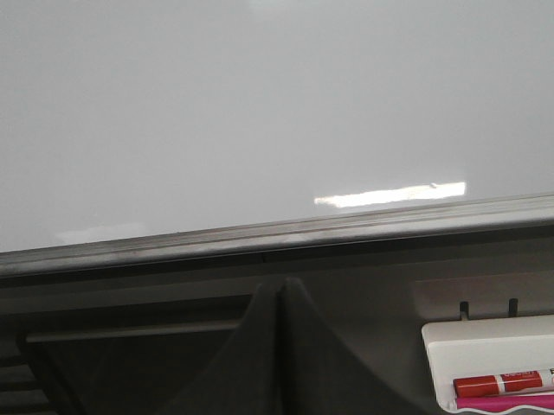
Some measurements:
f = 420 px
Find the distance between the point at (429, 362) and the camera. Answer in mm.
Close to 357 mm.
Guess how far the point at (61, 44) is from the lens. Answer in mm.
I'd estimate 358 mm.
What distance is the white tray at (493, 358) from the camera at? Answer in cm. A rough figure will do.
It's 35 cm away.
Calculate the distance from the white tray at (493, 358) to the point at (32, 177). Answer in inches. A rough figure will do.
roughly 16 in
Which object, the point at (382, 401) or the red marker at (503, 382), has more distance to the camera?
It would be the red marker at (503, 382).
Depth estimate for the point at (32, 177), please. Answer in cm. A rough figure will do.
About 36 cm.
